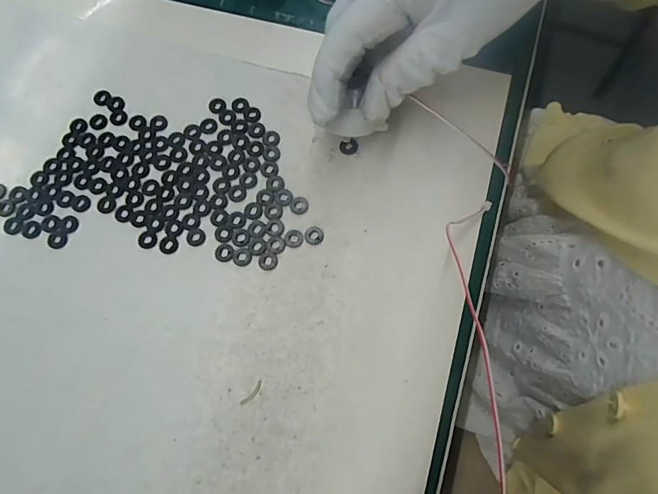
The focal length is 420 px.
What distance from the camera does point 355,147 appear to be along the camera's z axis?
9.92 inches

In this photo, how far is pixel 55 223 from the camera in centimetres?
24.6

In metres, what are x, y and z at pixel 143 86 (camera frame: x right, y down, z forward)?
(-0.120, -0.103, 0.272)

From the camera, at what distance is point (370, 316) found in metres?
0.224

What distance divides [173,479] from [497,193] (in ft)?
0.747

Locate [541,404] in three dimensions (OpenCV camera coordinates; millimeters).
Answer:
(146, 108, 289)

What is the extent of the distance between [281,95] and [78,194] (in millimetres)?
137

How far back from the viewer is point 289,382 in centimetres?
21.6

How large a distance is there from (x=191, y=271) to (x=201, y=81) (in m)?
0.125

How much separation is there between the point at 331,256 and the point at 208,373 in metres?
0.090

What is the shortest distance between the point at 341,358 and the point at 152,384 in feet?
0.325

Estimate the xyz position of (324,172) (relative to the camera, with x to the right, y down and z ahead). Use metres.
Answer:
(-0.003, -0.045, 0.252)

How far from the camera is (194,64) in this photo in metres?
0.276

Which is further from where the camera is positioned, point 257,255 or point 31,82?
point 31,82

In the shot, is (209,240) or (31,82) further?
(31,82)

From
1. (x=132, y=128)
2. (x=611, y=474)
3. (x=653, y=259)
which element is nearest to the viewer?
(x=653, y=259)

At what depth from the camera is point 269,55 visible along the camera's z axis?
0.277 m

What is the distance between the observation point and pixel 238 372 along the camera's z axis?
0.721 ft

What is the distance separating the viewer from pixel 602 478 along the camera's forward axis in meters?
0.226

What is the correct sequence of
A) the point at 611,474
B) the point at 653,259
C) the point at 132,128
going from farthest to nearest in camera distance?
the point at 132,128 → the point at 611,474 → the point at 653,259

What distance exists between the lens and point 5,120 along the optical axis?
0.267 metres

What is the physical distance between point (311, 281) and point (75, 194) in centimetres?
15.1
